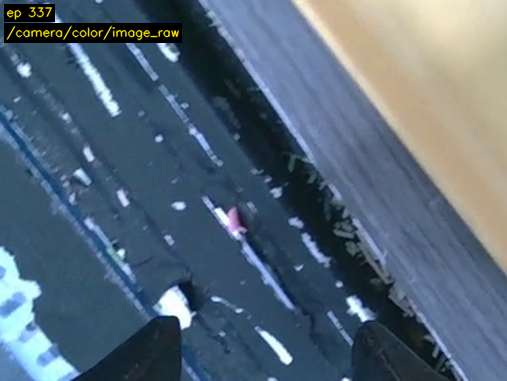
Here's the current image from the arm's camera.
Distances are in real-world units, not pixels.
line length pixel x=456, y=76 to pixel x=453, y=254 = 4 cm
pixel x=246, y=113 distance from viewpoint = 18 cm
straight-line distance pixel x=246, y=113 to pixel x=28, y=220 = 8 cm
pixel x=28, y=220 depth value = 21 cm
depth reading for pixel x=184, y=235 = 19 cm
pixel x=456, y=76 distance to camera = 15 cm
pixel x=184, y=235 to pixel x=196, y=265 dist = 1 cm
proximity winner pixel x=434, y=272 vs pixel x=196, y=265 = pixel x=434, y=272
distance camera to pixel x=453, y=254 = 16 cm
